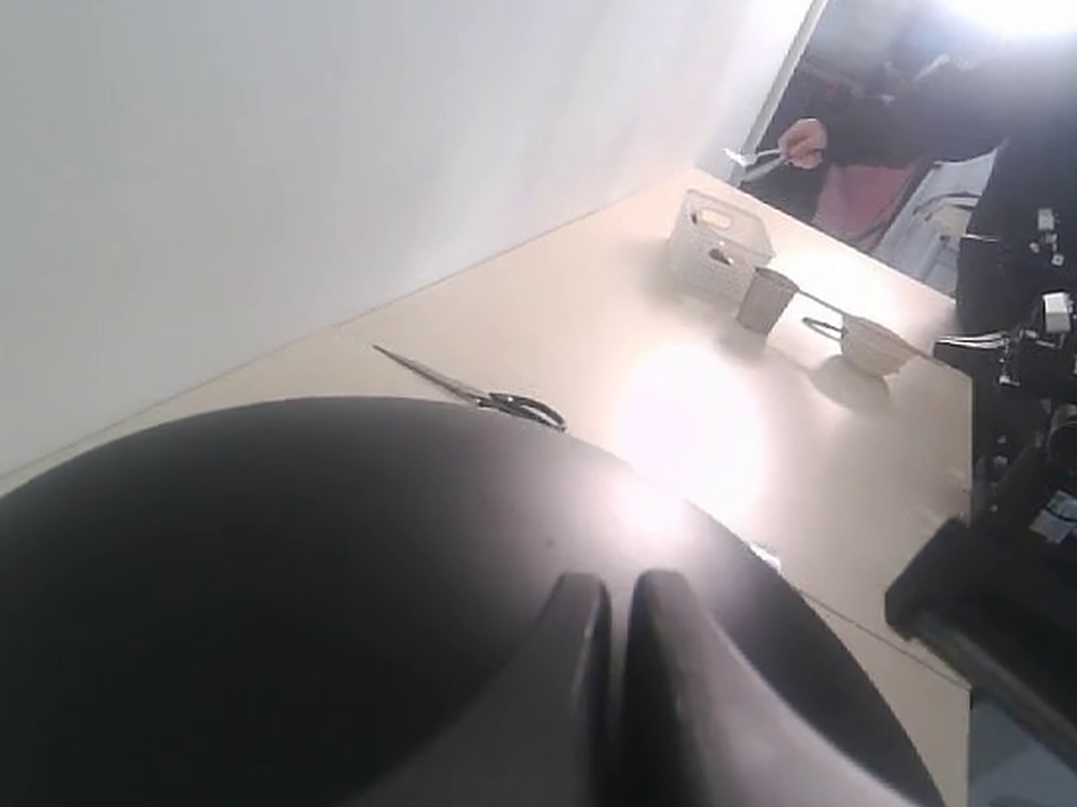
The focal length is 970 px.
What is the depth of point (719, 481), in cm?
91.4
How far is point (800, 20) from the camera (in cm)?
178.4
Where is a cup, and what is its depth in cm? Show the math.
Pixel: (773, 291)
Edge pixels: (752, 331), (781, 273)
Apparent size = sqrt((781 - 752)**2 + (331 - 273)**2) = 65 px
Physical size ~ 8.2 cm
Depth = focal length * physical size / apparent size = 970 * 8.2 / 65 = 122.4 cm
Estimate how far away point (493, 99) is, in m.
0.866
